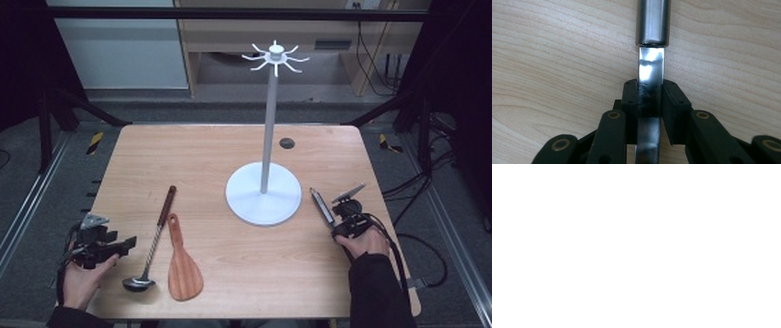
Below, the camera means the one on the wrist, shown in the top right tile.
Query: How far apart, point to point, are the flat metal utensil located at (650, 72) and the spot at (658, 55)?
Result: It's about 1.1 centimetres.
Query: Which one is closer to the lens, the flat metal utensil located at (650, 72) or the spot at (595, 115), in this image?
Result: That would be the flat metal utensil located at (650, 72).
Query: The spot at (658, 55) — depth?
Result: 8.4 centimetres or so.
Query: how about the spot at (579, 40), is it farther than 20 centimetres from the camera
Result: no
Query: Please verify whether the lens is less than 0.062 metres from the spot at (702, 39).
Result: no
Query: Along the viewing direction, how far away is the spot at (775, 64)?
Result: I'd estimate 11.0 centimetres.
